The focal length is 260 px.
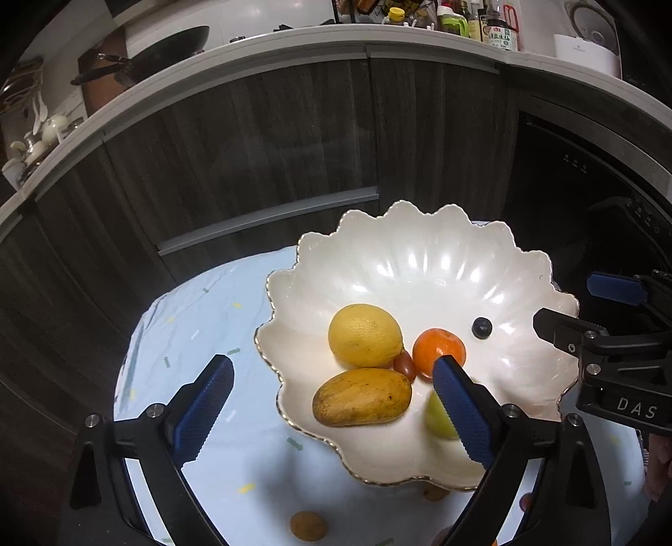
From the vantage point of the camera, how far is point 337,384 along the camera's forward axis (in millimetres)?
176

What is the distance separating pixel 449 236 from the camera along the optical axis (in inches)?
10.84

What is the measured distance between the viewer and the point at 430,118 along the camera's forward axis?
0.469 m

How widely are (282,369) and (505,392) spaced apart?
0.623 feet

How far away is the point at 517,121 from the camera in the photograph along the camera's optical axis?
0.435m

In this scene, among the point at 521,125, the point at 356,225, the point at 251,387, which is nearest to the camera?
the point at 251,387

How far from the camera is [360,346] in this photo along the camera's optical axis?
18.9 centimetres

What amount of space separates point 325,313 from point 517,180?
0.666 metres

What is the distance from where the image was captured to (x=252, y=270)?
1.117ft

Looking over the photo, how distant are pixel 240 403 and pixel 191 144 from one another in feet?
1.605

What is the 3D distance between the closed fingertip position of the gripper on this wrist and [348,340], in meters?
0.062

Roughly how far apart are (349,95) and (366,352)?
486 mm

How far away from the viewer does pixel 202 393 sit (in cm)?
7.7

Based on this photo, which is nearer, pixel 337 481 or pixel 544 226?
pixel 337 481

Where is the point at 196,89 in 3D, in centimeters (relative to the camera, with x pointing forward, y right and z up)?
(33.3, -26.0, 37.4)

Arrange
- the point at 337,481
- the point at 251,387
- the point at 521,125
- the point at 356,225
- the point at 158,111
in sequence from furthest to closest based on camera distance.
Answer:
the point at 521,125 > the point at 158,111 > the point at 356,225 > the point at 251,387 > the point at 337,481

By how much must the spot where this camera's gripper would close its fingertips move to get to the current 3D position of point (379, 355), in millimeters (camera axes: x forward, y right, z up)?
(58, 35, -18)

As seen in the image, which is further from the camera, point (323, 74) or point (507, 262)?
point (323, 74)

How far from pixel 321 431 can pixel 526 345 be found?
0.202 meters

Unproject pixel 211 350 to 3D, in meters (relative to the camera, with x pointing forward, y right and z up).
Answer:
(0.257, -0.134, -0.070)

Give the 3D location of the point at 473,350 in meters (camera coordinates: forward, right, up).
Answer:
(0.215, 0.134, -0.062)

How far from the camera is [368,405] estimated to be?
0.159 meters

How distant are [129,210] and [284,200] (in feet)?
1.283

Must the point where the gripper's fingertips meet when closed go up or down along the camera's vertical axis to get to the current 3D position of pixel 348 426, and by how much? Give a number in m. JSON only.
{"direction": "down", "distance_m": 0.067}

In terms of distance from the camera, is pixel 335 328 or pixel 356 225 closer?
pixel 335 328

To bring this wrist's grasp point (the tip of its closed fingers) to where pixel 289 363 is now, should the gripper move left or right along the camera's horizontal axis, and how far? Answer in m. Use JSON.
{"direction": "left", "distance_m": 0.033}

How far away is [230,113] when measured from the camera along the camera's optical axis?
0.391 meters
